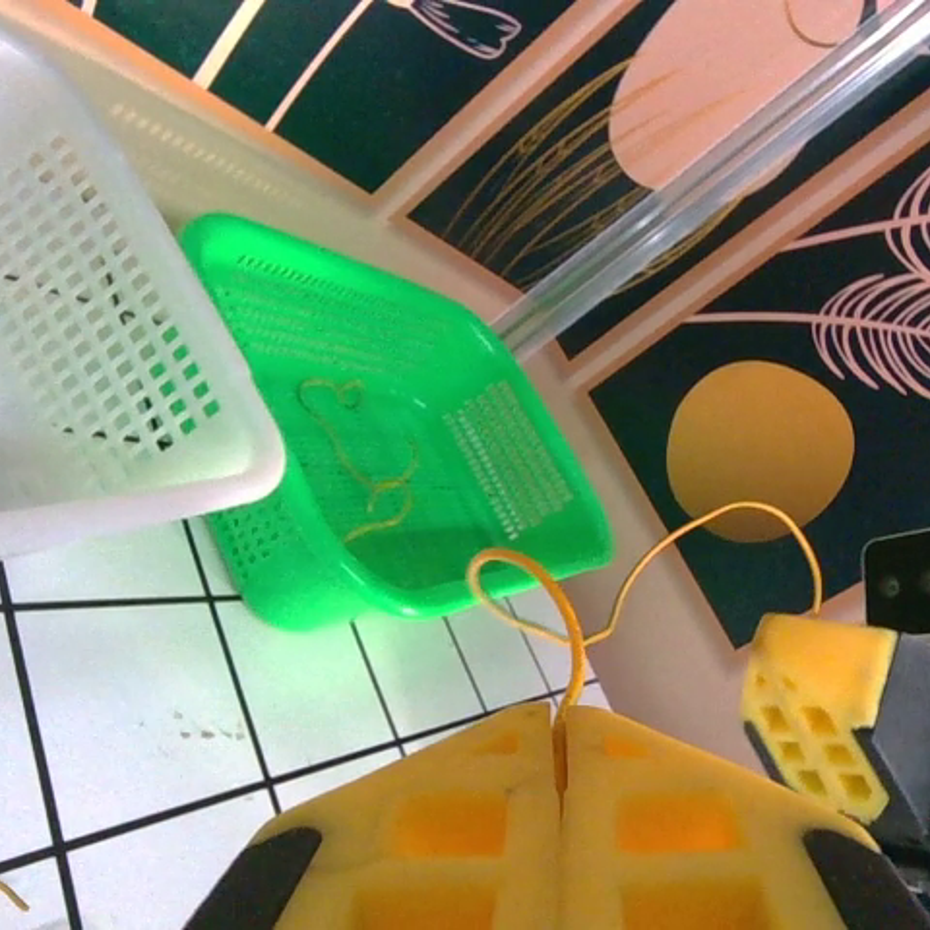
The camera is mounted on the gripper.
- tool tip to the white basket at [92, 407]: 347 millimeters
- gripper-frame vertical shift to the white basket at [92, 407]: down 62 millimeters
